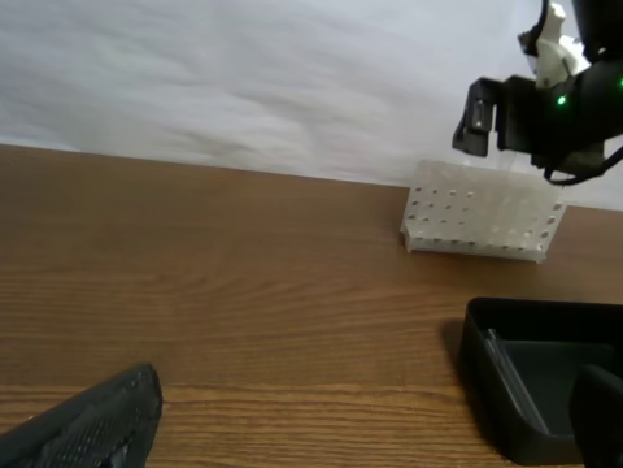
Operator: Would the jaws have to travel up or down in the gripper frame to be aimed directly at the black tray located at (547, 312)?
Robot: down
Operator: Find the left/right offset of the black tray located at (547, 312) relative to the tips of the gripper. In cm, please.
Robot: 15.8 to the right
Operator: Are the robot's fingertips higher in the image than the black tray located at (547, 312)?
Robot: no
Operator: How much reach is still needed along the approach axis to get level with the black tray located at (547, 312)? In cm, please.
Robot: 24.0
